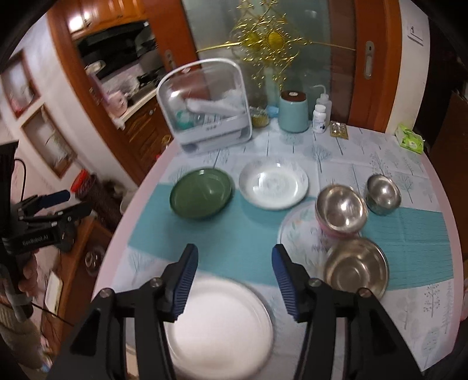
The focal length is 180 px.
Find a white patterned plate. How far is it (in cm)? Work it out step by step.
Location: (273, 186)
Opposite edges: (239, 176), (307, 192)
Apparent size = sqrt((307 - 239)**2 + (192 - 176)**2) = 70 px
Actual size ~ 17.8 cm
Depth = focal length * actual size / apparent size = 180 * 17.8 / 70 = 45.8 cm
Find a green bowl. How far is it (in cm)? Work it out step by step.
Location: (202, 197)
Opposite edges: (180, 217), (222, 171)
Apparent size = sqrt((222 - 180)**2 + (217 - 171)**2) = 62 px
Actual size ~ 17.0 cm
Depth = focal length * actual size / apparent size = 180 * 17.0 / 62 = 49.4 cm
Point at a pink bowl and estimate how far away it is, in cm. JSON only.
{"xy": [341, 212], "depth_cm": 34.0}
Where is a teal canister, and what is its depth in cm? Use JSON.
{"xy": [293, 112], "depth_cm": 51.4}
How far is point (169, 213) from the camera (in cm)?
46.7
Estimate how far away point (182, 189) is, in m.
0.492
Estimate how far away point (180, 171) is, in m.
0.559
